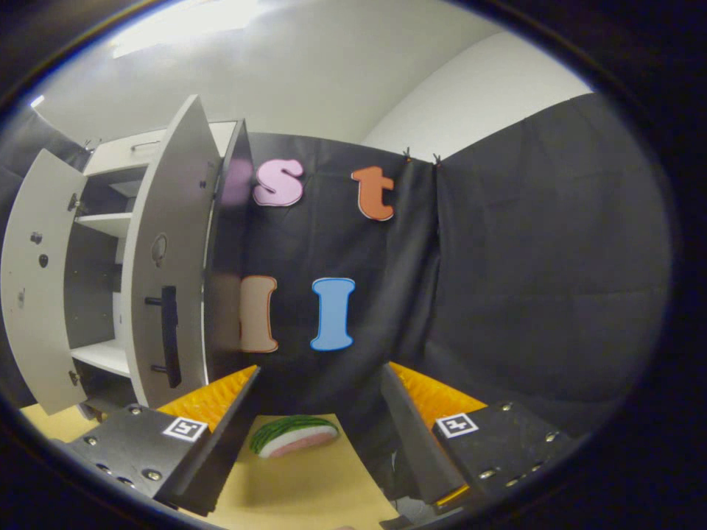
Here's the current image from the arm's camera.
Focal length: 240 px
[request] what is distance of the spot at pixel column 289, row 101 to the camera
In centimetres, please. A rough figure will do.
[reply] 158 centimetres
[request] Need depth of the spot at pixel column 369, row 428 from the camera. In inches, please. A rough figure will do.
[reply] 33 inches
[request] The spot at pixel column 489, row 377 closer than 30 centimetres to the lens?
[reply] No
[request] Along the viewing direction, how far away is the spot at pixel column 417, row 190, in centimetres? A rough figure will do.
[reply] 102 centimetres
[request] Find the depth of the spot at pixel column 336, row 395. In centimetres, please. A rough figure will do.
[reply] 81 centimetres
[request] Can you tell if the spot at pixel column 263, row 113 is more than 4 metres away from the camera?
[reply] No
